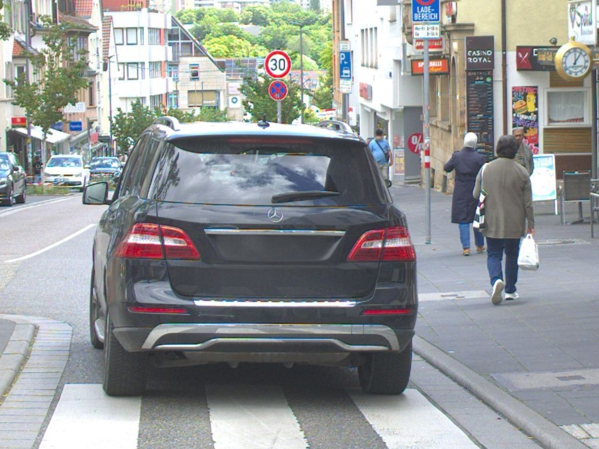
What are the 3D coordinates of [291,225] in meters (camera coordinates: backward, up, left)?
(-10.89, 0.00, 0.04)

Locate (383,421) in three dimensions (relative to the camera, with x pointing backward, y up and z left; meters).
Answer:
(-11.10, -1.15, -0.49)

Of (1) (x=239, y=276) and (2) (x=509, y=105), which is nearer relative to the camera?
(1) (x=239, y=276)

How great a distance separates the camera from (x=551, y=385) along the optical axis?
12.6 metres

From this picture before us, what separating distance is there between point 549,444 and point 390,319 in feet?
3.96

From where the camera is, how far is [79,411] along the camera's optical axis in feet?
37.1

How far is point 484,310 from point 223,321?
23.9 feet

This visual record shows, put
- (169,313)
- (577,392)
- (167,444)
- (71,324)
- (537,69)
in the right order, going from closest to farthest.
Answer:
(167,444)
(169,313)
(577,392)
(71,324)
(537,69)

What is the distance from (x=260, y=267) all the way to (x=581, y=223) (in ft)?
71.3

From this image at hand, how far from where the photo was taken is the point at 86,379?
12903 millimetres

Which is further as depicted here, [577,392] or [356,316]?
[577,392]

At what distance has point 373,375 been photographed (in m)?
11.8

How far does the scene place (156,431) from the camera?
34.7ft

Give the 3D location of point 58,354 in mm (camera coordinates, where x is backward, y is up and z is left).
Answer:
(-14559, -996, 1847)

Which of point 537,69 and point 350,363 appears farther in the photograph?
point 537,69

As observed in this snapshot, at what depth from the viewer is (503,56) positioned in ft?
148

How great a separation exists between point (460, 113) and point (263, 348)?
39229 mm

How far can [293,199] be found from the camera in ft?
36.2

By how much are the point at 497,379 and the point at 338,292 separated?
2.55 meters

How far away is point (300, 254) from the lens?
11.0 m

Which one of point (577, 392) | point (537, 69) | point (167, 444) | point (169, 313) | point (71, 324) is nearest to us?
point (167, 444)

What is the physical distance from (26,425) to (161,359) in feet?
2.79

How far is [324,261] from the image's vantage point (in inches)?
432
